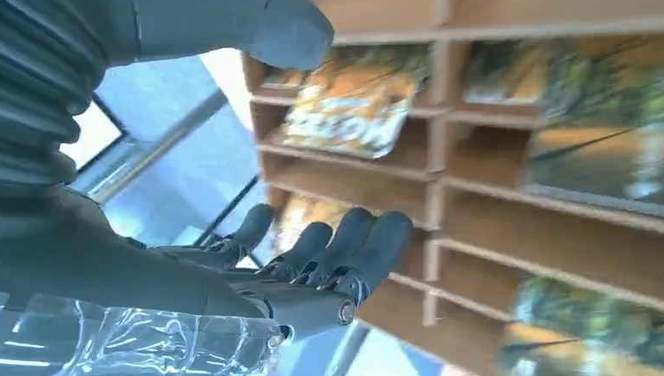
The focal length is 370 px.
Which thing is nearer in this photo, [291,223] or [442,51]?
[442,51]

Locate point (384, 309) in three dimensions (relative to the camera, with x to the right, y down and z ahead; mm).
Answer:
(27, 62, 188)

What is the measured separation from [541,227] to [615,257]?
0.94 inches

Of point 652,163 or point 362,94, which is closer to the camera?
point 652,163

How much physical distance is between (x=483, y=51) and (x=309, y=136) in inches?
2.82

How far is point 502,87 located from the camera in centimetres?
12.4

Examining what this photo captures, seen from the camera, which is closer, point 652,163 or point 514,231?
point 652,163

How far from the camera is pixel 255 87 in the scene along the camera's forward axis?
186 mm

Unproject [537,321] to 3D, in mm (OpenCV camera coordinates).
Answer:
(77, 50, 139)

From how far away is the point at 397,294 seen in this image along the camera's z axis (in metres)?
0.190

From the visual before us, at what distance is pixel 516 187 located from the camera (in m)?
0.124

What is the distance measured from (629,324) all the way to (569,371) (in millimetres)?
25

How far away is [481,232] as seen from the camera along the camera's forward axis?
14.4 cm

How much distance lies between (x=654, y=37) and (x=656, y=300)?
0.076 metres

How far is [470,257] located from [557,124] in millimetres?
75

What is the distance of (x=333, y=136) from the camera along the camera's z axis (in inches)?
5.81

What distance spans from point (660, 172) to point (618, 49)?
0.132 feet

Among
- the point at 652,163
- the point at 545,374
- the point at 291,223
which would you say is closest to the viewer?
the point at 652,163

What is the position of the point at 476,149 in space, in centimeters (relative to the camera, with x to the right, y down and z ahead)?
(5.4, -1.4, 14.1)

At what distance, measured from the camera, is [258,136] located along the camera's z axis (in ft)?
0.640

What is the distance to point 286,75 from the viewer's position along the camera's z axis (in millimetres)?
185

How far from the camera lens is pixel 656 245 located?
121 mm

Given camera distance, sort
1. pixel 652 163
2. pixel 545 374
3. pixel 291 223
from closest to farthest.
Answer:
1. pixel 652 163
2. pixel 545 374
3. pixel 291 223
